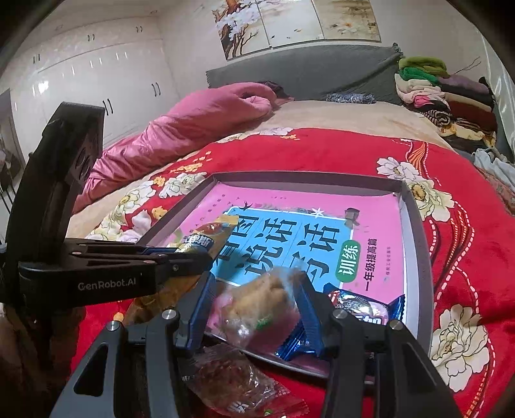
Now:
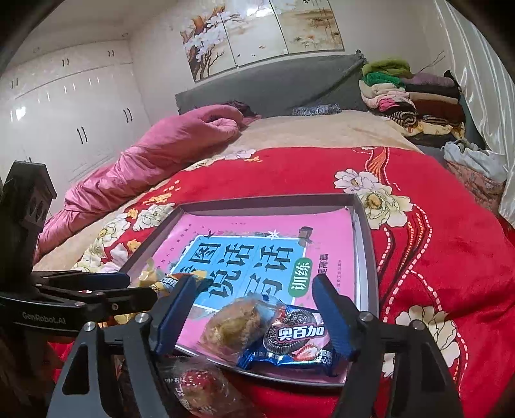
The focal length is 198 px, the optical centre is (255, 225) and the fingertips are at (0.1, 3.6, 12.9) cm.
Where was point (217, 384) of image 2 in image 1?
[244, 376]
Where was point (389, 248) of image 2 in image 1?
[436, 241]
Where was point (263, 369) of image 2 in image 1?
[305, 361]
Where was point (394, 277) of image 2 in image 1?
[441, 271]
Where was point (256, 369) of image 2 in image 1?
[297, 361]
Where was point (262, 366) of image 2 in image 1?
[305, 358]
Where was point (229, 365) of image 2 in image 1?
[258, 354]
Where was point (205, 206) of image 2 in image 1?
[241, 176]
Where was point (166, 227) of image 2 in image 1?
[196, 196]
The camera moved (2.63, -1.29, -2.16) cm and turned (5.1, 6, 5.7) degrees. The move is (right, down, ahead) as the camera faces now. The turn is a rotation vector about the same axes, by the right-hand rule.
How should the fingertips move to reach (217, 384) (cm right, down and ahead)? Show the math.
Same point in image 1: (244, 376)
Lens distortion: too large to triangulate
Depth ≈ 10.0 cm
Right of the camera ≈ -2.6 cm
Down from the camera ≈ 10.8 cm
Offset = (right, down, depth) − fingertips = (-2.6, 10.8, 10.0) − (0.1, 3.6, 12.9) = (-2.7, 7.2, -2.9) cm
Between the fingers? no
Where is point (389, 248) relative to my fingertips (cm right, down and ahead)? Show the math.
Same point in image 1: (436, 241)
Lens distortion: too large to triangulate
Depth ≈ 17.8 cm
Right of the camera ≈ 14.6 cm
Down from the camera ≈ 2.5 cm
Offset = (right, down, depth) − fingertips = (14.6, 2.5, 17.8) − (0.1, 3.6, 12.9) = (14.5, -1.1, 4.9) cm
Between the fingers? no
